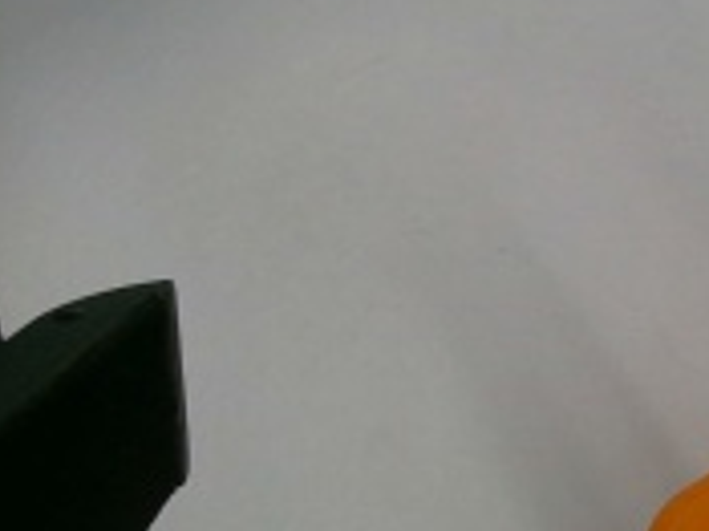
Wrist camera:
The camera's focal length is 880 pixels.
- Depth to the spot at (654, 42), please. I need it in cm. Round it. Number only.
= 24
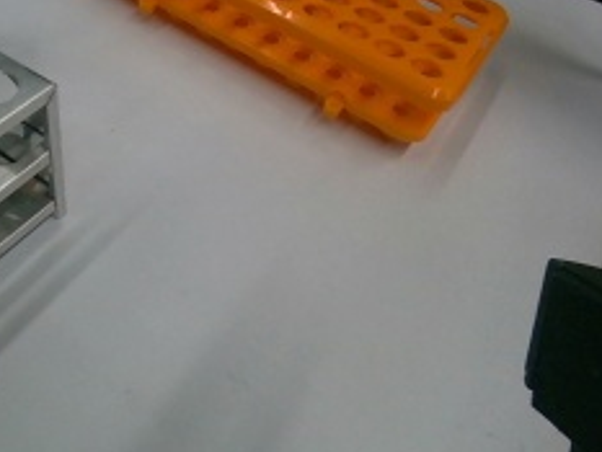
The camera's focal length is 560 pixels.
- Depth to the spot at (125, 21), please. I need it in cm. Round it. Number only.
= 35
